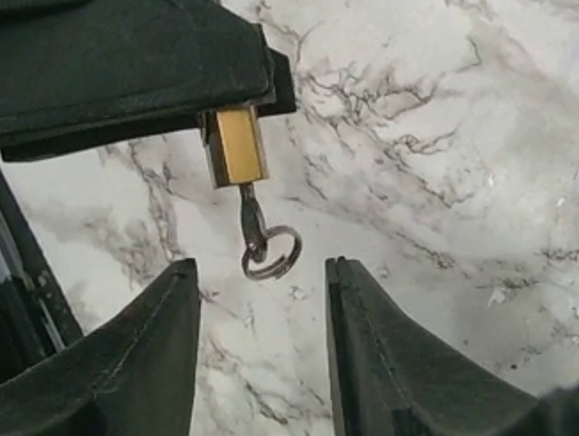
measured depth of point column 89, row 427 ... 7.1 cm.
line length point column 89, row 292 to point column 277, row 193 ... 14.1 cm.
farther one between point column 560, row 56 and point column 475, row 408 ... Point column 560, row 56.
estimated depth of point column 277, row 193 ... 36.0 cm.
line length point column 480, row 207 to point column 560, row 56 ... 7.4 cm.
point column 89, row 292 depth beyond point column 480, row 207 ... 12.7 cm.
